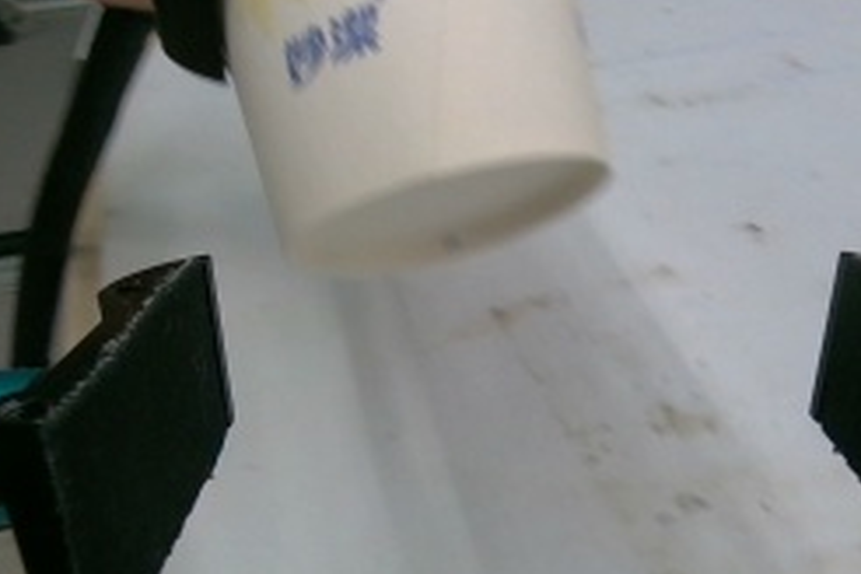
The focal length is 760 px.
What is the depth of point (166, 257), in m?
0.313
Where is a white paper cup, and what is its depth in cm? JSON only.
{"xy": [414, 75], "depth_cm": 10.0}
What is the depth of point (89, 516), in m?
0.070
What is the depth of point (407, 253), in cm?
12.8
